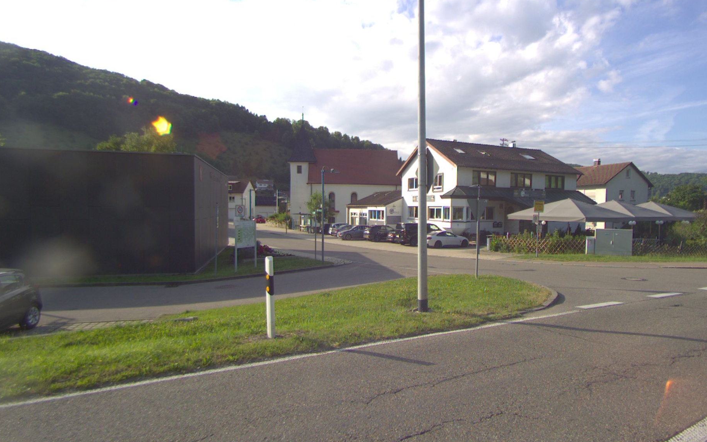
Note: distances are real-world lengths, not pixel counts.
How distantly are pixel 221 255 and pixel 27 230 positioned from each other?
989cm

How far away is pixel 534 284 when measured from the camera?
1013cm

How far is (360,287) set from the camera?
11486 millimetres

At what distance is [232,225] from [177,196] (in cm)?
337

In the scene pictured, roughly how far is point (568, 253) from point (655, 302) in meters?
14.8

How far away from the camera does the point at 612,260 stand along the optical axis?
18.8 metres

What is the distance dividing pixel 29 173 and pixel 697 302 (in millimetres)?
24279

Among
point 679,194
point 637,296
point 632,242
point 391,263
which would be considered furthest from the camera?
point 679,194

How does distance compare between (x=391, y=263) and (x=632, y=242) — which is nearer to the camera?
(x=391, y=263)

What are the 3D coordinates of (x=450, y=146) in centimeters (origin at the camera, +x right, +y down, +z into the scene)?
(982, -722, 3842)

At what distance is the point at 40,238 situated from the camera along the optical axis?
58.3 feet

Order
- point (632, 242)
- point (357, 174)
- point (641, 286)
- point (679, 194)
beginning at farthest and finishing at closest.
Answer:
point (357, 174)
point (679, 194)
point (632, 242)
point (641, 286)

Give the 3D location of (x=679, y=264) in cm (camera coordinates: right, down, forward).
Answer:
(1492, 189, 1714)

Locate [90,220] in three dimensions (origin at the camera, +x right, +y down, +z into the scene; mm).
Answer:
(-12335, -10, 18194)

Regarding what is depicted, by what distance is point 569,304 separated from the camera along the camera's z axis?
763cm

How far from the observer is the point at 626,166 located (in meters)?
48.1

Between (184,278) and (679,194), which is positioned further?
(679,194)

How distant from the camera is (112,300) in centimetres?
1239

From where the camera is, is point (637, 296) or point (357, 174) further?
point (357, 174)

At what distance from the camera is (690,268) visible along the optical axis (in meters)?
15.3

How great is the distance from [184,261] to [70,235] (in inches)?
198

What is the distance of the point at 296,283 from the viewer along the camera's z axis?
14.2 m

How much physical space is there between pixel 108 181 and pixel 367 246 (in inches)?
728
